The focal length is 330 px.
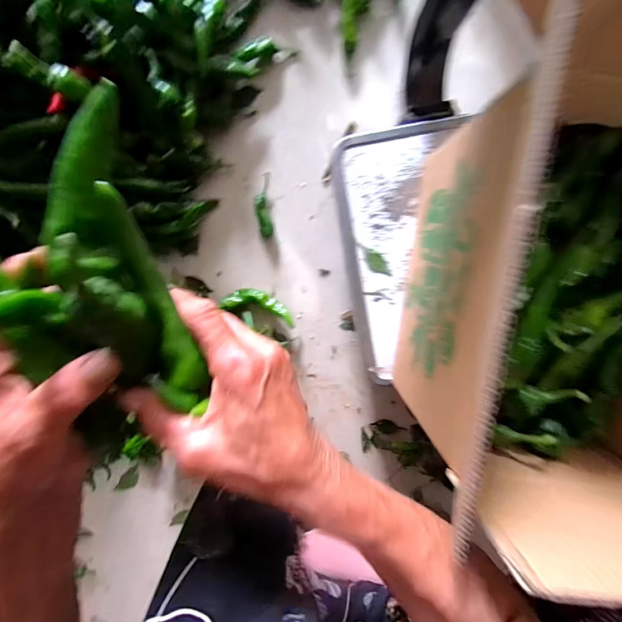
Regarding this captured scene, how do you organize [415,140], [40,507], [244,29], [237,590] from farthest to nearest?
[244,29]
[415,140]
[237,590]
[40,507]

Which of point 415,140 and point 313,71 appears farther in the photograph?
point 313,71

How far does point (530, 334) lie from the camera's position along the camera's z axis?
10.48 inches

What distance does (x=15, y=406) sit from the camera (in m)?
0.18

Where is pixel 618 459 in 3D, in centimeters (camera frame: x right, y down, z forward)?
(28.2, 13.6, 29.9)

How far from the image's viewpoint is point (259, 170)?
528 millimetres

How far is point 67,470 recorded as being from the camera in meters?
0.22

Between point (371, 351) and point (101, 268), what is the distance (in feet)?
1.18

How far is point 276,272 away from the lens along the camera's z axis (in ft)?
1.79

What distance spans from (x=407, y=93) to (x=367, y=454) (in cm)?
57.4

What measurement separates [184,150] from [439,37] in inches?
14.35

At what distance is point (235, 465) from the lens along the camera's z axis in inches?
7.01

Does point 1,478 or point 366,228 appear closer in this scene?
point 1,478

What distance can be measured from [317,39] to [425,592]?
2.155ft

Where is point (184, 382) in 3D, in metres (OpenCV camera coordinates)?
(-0.073, 0.041, 0.193)

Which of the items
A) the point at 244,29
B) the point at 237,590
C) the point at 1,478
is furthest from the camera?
the point at 244,29

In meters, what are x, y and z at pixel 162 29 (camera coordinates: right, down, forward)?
(-0.186, -0.353, 0.427)

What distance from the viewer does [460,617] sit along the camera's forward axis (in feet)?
0.70

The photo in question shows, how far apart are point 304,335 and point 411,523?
362mm

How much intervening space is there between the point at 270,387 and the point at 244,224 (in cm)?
39.7

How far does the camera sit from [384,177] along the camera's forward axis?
43.2cm

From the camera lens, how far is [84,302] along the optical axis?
0.15 metres
